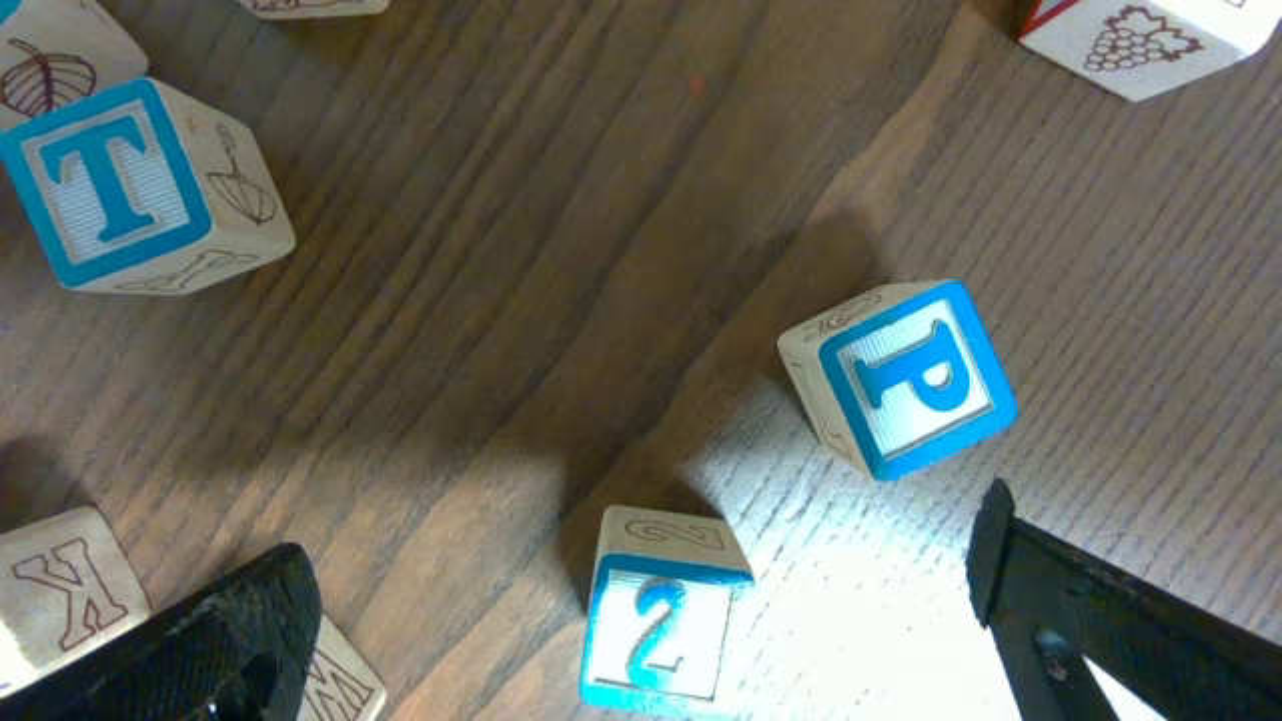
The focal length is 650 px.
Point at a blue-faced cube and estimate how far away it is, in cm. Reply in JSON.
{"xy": [670, 579], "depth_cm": 12.0}
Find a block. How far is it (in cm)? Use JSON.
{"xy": [149, 197], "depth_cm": 11.4}
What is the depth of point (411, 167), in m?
0.145
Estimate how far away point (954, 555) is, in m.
0.152
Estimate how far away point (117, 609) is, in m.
0.140
